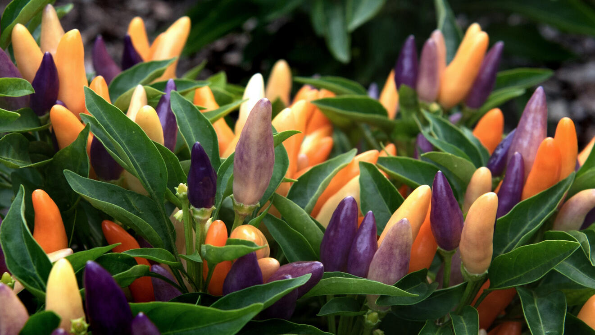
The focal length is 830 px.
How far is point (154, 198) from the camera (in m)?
0.308
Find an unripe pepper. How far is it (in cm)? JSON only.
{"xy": [255, 156], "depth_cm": 29.6}
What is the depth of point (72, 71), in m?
0.338
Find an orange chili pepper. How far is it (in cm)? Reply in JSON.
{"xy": [128, 244], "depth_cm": 32.0}
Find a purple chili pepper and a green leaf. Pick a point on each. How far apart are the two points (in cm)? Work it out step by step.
Purple chili pepper: at (530, 129), depth ≈ 35.0 cm
Green leaf: at (352, 286), depth ≈ 29.1 cm
Offset across the image ≈ 9.8 cm
Depth offset = 35.0 - 29.1 = 5.9 cm
Distance = sqrt(offset across the image^2 + depth offset^2) = sqrt(9.8^2 + 5.9^2) = 11.4 cm
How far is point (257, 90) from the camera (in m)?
0.373
